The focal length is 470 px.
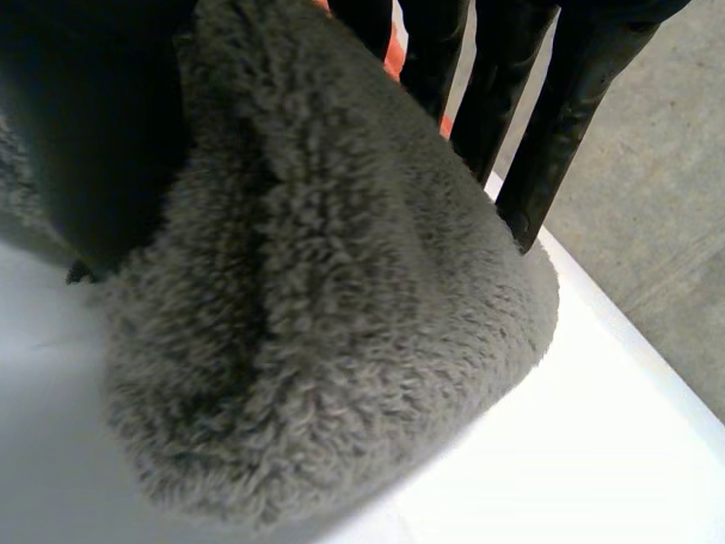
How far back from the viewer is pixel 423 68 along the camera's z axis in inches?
5.46

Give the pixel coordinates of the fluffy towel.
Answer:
(326, 329)

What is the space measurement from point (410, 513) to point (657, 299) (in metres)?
0.555

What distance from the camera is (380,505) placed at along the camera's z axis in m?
0.126

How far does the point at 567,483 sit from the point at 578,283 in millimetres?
372

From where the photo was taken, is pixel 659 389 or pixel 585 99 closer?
pixel 585 99

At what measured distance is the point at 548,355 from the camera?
0.935ft

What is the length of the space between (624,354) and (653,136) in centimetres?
32.4

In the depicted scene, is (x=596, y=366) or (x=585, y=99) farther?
(x=596, y=366)

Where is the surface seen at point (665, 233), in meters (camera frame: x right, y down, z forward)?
(0.367, -0.046, 0.567)

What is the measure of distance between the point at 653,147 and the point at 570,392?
0.462 meters

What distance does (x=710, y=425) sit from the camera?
45.9cm

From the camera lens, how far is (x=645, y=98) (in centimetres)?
59.9

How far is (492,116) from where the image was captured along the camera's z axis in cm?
12.8

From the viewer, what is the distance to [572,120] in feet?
0.366

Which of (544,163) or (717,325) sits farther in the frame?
(717,325)

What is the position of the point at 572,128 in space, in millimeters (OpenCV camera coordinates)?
(51, -35, 113)

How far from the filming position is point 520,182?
0.121 metres
